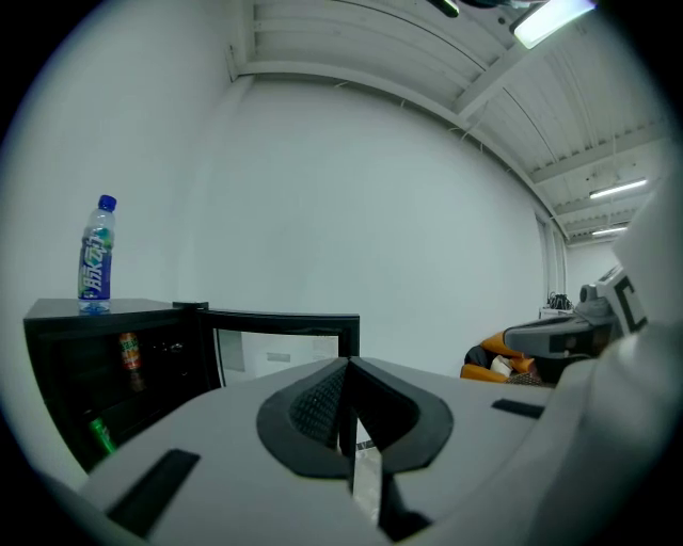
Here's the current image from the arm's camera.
Looking through the camera, the door seen at [283, 333] is about 31.2 cm away.
The spot at [343, 294] lies at roughly 77.7 cm from the camera.
Relative to the camera, the spot at [260, 144] sits at a depth of 70.5 cm.
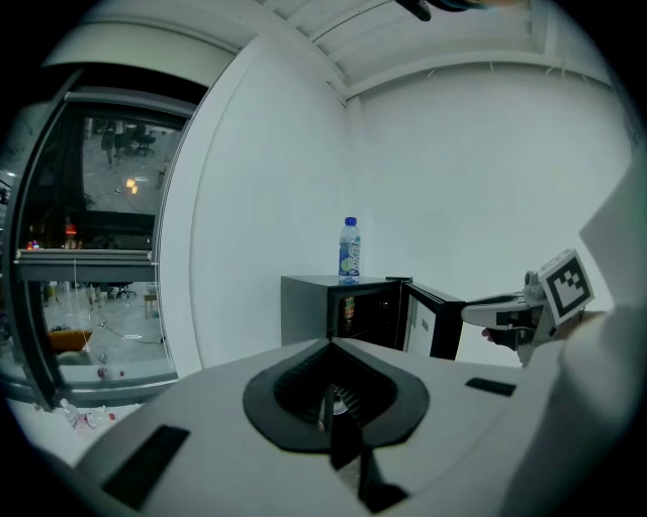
Looking through the camera, the door seen at [435, 321] is about 20.8 cm away.
The spot at [325, 136] lies at roughly 87.6 cm from the camera.
Relative to the camera, the fridge seen at [354, 311] sits at a depth of 64.6 cm.
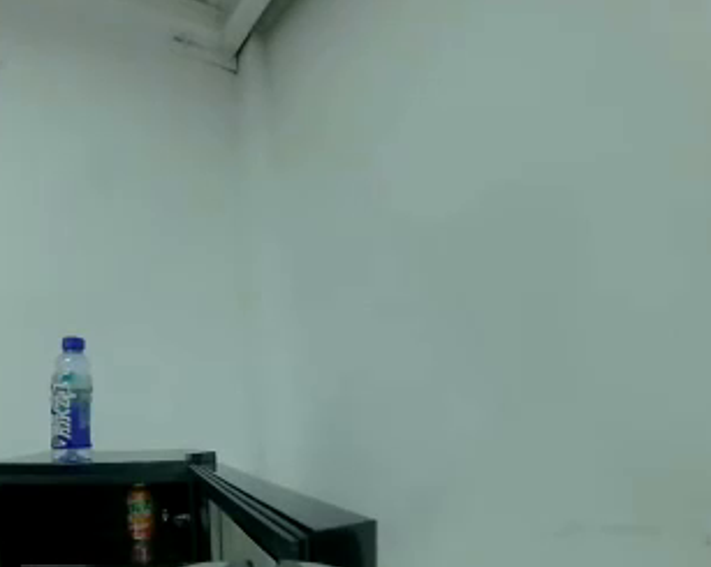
Looking through the camera, the spot at [186, 179] is about 111.7 cm away.
The spot at [160, 332] lies at roughly 86.6 cm from the camera.
Relative to the camera, the spot at [147, 253] sits at a depth of 92.7 cm.
